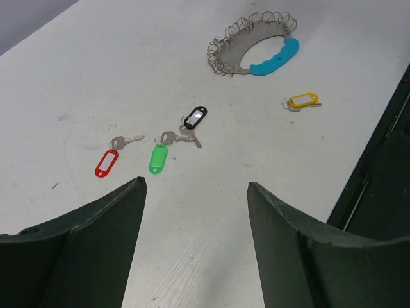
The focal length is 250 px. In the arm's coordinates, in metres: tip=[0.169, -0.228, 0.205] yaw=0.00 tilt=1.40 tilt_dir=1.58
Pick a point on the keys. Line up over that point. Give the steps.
Keys: pixel (157, 158)
Where the gripper would land: (212, 245)
Error right in the image ≈ -0.082 m
Error up in the image ≈ 0.126 m
Image right, in the arm's axes = (cos(yaw), sin(yaw)) = (cos(0.00), sin(0.00)) = (1.000, 0.000)
Image up, in the arm's axes = (-sin(yaw), cos(yaw)) = (0.000, 1.000)
Move = error right × image right + error up × image up = -0.082 × (1.000, 0.000) + 0.126 × (0.000, 1.000) = (-0.082, 0.126) m
Goal = tip + move = (0.169, -0.228) + (-0.082, 0.126) = (0.087, -0.102) m
Length of the move = √((-0.082)² + 0.126²) = 0.150 m
Already lined up (within 0.02 m)? 0.150 ≥ 0.02, so no
